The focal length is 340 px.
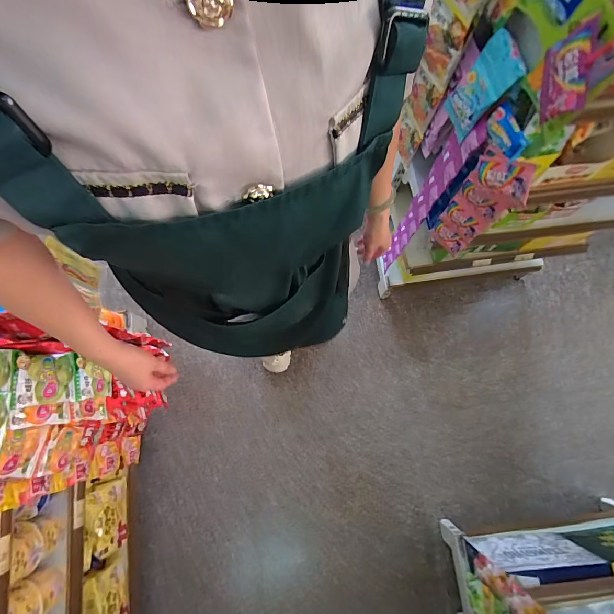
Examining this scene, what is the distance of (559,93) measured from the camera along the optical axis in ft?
1.449

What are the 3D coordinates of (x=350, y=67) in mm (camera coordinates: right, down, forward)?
(25, -135, 195)

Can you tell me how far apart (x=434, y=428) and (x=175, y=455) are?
1002 millimetres

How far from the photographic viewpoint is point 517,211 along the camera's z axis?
0.917 meters

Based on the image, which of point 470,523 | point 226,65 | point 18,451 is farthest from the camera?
point 470,523

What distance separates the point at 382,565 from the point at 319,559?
0.220m

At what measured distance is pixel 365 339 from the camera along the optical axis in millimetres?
1448

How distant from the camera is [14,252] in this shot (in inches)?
13.23

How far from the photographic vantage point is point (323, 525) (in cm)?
126.5

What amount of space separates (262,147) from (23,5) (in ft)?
0.350

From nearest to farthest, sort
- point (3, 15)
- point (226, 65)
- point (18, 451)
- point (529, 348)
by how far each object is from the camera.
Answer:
point (3, 15), point (226, 65), point (18, 451), point (529, 348)

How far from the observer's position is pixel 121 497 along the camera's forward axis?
1.078 meters

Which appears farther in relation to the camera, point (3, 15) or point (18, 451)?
point (18, 451)

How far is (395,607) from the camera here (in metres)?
1.156

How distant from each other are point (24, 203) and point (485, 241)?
3.898 feet

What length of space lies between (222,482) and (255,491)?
0.426 feet

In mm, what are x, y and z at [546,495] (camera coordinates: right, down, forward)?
(882, 695, 1271)

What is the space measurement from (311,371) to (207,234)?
1.218m

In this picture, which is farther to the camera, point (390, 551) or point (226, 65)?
point (390, 551)

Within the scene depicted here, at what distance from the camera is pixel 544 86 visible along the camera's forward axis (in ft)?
1.533

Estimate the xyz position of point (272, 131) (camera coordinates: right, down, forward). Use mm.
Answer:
(-19, -97, 191)

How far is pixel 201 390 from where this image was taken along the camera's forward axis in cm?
137.8

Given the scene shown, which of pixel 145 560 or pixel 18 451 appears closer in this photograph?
pixel 18 451
